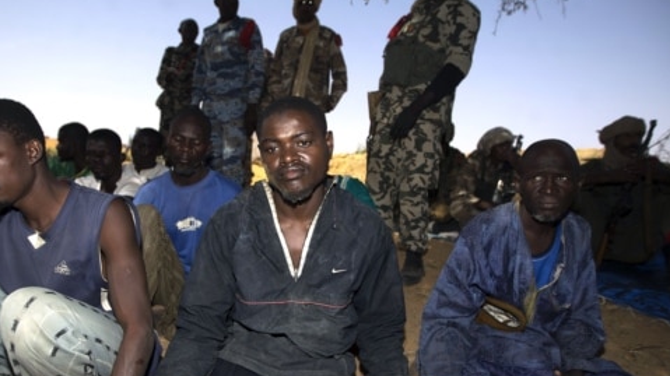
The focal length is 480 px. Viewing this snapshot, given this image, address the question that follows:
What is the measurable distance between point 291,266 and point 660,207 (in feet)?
14.7

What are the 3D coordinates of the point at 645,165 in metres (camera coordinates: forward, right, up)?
(4.87, 3.00, 0.21)

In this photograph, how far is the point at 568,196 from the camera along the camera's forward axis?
7.82 ft

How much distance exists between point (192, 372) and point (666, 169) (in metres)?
4.97

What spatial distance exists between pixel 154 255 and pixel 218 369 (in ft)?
3.69

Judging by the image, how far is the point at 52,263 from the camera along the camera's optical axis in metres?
1.94

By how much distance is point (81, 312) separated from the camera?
179 centimetres

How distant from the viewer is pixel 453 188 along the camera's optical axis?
680 centimetres

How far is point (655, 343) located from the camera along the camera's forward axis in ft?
12.1

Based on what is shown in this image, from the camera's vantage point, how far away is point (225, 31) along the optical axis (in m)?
5.74

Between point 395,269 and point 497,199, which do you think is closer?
point 395,269

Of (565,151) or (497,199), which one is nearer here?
(565,151)

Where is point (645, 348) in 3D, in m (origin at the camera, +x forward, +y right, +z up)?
(3.58, 2.22, -1.16)

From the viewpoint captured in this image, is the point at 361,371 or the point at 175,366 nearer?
the point at 175,366

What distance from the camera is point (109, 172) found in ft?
13.9

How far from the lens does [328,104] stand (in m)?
6.16

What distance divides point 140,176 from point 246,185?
2.43 m

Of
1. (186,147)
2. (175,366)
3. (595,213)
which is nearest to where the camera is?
(175,366)

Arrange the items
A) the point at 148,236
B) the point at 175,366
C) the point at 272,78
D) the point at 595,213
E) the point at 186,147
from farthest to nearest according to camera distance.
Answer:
1. the point at 272,78
2. the point at 595,213
3. the point at 186,147
4. the point at 148,236
5. the point at 175,366

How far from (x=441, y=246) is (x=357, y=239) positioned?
382 cm

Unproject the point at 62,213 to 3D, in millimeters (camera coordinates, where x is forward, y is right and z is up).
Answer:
(1932, -1146, -106)

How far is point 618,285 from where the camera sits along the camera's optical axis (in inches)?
186

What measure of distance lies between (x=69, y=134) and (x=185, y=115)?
2.40m
